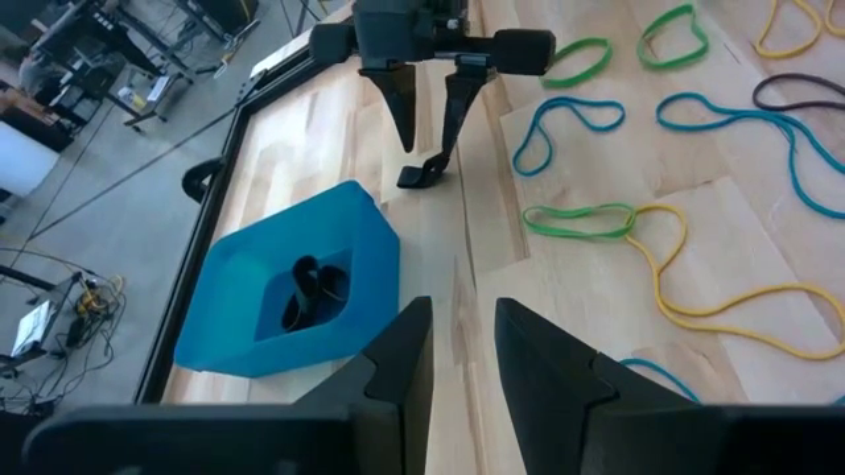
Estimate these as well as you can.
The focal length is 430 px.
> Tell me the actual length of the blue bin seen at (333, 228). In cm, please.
20 cm
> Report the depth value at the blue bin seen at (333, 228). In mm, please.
385 mm
